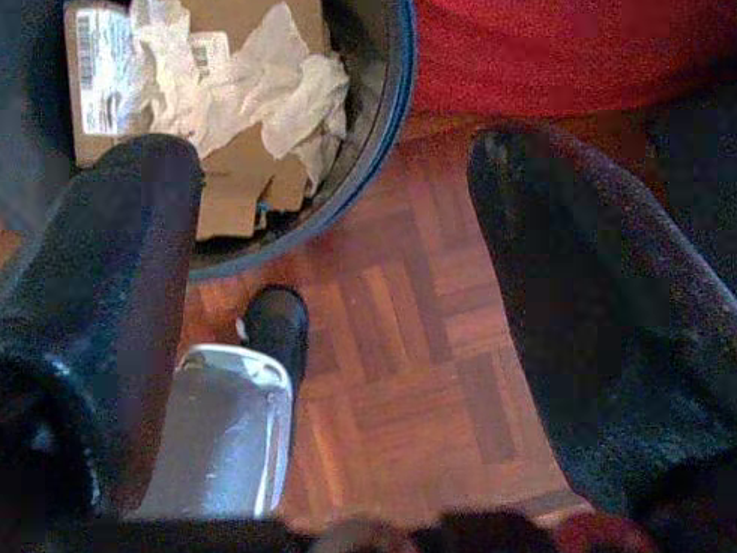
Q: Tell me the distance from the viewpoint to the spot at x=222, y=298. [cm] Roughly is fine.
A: 63 cm
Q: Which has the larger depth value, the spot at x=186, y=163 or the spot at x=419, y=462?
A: the spot at x=419, y=462
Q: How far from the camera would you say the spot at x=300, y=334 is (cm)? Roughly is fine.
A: 62 cm
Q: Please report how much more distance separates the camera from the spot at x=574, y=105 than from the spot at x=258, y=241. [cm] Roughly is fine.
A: 17 cm
